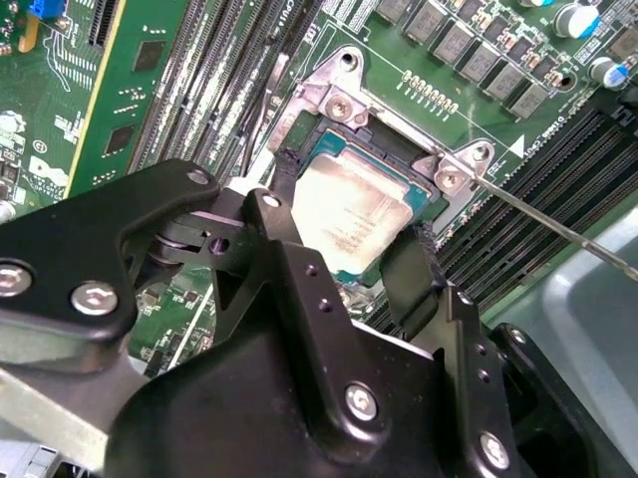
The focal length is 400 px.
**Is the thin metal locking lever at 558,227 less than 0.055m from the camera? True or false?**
false

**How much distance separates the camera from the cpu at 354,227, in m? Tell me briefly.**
From the viewpoint of this photo, the cpu at 354,227 is 0.150m away.

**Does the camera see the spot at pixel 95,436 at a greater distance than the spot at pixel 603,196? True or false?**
false

